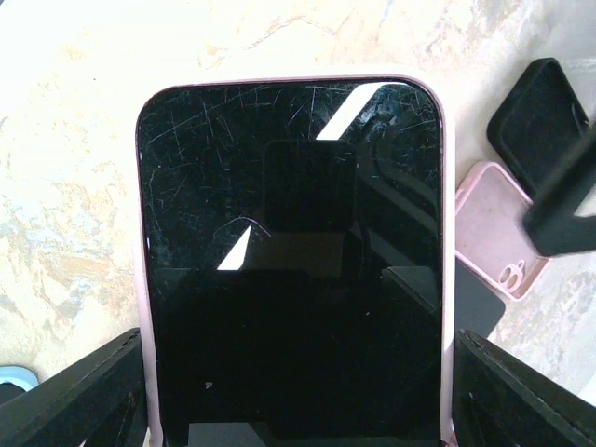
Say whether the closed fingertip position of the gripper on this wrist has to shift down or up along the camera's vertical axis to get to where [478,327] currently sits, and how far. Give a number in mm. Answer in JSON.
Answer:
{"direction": "down", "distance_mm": 65}

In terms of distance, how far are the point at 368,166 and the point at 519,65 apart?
261 mm

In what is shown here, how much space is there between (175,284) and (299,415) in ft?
0.14

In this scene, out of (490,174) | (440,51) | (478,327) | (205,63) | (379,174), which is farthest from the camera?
(478,327)

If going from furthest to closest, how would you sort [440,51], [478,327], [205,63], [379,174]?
[478,327], [440,51], [205,63], [379,174]

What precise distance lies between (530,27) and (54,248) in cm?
33.8

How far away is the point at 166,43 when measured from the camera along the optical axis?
0.17m

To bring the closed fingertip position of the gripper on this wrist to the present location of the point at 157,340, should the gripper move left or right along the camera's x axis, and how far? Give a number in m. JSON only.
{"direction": "left", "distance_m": 0.033}

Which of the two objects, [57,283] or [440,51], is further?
[440,51]

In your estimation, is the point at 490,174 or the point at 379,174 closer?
the point at 379,174

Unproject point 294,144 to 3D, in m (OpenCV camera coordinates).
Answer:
(-0.001, -0.017, 0.080)

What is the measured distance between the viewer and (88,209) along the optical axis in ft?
0.59

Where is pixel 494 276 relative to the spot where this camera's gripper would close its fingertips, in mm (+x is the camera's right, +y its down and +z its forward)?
(179, 17, 237)

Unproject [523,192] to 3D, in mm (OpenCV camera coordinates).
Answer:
(187, -24, 300)

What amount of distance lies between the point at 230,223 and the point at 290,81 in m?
0.03

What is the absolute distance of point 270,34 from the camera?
190 mm

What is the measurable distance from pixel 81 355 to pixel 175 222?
0.17 m

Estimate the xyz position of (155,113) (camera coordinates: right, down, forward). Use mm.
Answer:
(-31, -24, 80)

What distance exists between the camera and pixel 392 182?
81 millimetres

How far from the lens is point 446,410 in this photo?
0.09 meters

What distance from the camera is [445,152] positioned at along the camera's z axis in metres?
0.08

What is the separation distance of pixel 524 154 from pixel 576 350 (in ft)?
1.09

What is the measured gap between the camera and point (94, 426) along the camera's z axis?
2.67 inches

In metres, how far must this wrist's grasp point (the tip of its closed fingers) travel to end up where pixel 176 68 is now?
0.15

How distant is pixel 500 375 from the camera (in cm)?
6.8

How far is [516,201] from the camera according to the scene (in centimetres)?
31.0

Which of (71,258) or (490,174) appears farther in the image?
(490,174)
